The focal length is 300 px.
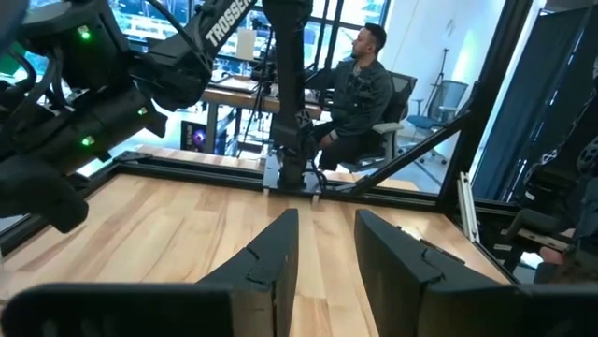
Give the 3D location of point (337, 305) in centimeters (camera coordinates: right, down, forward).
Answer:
(4.7, 17.2, 38.6)

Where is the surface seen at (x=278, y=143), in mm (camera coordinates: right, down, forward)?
(-45, -56, 615)

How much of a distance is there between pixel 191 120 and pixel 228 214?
2.028 metres

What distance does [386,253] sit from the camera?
0.253 ft

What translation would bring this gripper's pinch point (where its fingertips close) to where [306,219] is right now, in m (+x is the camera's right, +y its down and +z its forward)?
(-0.001, 0.072, 0.465)

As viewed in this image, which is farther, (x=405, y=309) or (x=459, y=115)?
(x=459, y=115)

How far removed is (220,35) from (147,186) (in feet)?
1.148

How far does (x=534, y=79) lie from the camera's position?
235.3 centimetres

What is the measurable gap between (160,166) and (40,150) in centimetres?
42.0

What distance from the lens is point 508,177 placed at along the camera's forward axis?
2.460 m

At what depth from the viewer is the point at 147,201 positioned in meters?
0.539

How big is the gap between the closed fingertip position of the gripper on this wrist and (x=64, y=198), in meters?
0.239

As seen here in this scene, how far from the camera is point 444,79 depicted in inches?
149.36

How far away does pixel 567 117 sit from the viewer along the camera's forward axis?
2.059 metres

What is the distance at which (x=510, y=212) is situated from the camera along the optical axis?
0.720 m

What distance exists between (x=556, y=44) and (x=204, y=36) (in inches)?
110.78

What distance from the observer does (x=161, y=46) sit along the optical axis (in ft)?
1.117

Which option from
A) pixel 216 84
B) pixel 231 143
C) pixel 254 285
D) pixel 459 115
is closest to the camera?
pixel 254 285

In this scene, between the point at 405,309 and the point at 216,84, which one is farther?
the point at 216,84

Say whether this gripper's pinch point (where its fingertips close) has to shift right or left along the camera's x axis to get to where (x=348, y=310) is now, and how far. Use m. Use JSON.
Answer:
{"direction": "right", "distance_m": 0.049}

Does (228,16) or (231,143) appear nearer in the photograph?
(228,16)

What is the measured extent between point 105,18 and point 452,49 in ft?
13.776

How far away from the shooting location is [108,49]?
0.897 feet

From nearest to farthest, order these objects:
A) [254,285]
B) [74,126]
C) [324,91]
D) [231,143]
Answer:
[254,285] → [74,126] → [324,91] → [231,143]

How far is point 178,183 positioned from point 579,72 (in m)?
2.617

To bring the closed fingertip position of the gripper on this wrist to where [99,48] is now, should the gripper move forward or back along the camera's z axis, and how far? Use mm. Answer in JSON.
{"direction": "forward", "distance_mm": 157}

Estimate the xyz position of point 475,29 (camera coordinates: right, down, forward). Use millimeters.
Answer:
(2070, -1683, 3561)
